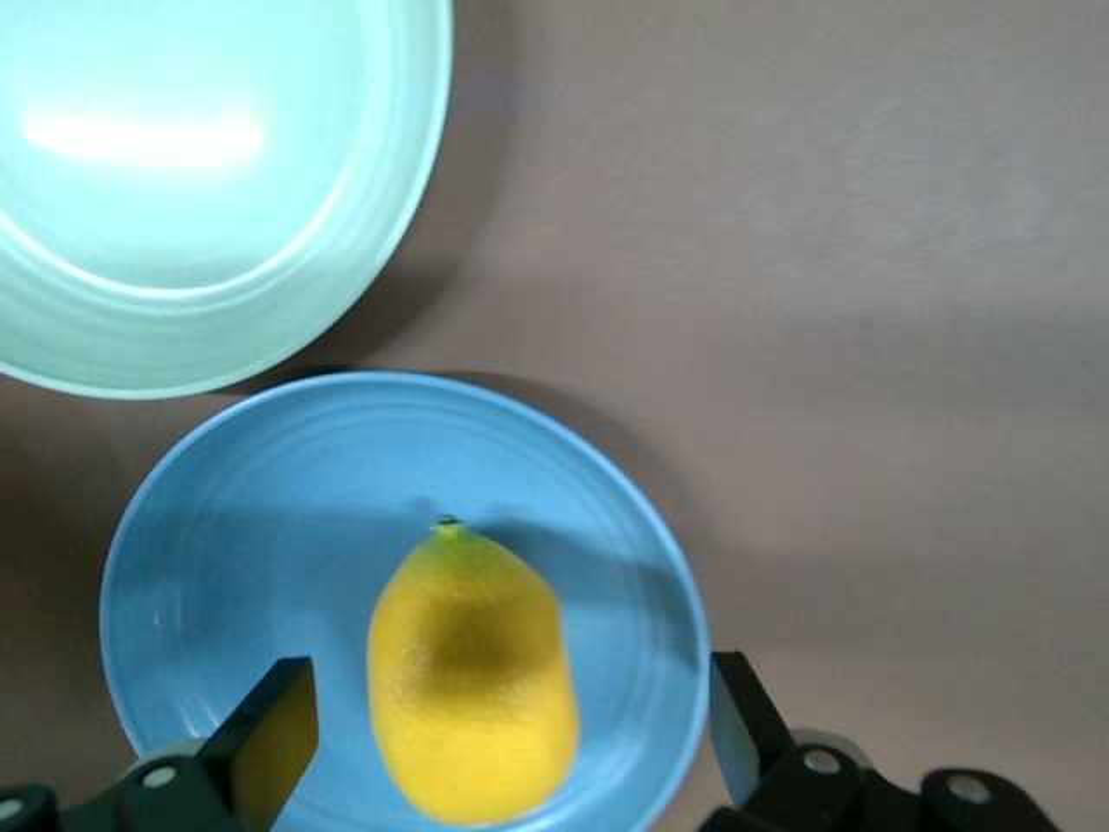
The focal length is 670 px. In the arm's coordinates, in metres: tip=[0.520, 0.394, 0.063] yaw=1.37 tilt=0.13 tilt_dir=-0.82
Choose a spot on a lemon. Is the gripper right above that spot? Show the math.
Lemon: at (472, 678)
Where the gripper would land: (523, 625)
Gap right in the image ≈ -0.012 m
Gap up in the image ≈ -0.008 m
Image right, in the arm's axes = (cos(yaw), sin(yaw)) = (cos(1.37), sin(1.37)) = (0.199, 0.980)
Image up, in the arm's axes = (-sin(yaw), cos(yaw)) = (-0.980, 0.199)
Move = gap right * image right + gap up * image up = -0.012 * (0.199, 0.980) + (-0.008) * (-0.980, 0.199) = (0.005, -0.013) m
Target = tip + move = (0.520, 0.394) + (0.005, -0.013) = (0.525, 0.381) m
Length of the move = sqrt(0.005^2 + (-0.013)^2) = 0.014 m
Lined up (within 0.02 m)? 0.014 < 0.02, so yes
